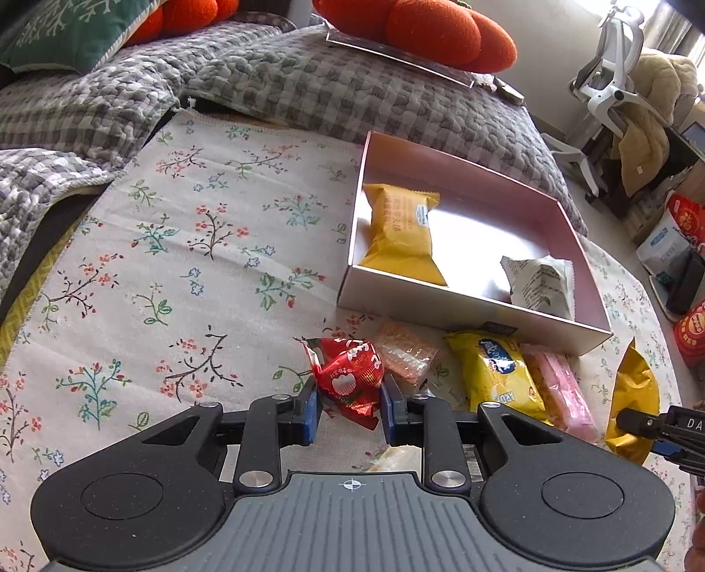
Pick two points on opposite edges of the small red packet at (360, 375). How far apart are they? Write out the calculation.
True size ~ 2.7 cm
Endpoints: (321, 390), (383, 368)
Apparent size = sqrt((383 - 321)**2 + (390 - 368)**2) = 66 px
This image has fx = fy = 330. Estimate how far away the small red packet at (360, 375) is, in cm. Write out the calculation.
Depth = focal length * true size / apparent size = 330 * 2.7 / 66 = 13.5 cm
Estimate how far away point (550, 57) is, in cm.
139.2
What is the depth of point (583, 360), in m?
0.271
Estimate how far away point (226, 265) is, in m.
0.231
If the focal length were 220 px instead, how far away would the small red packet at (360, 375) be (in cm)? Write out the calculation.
Depth = focal length * true size / apparent size = 220 * 2.7 / 66 = 9.0 cm
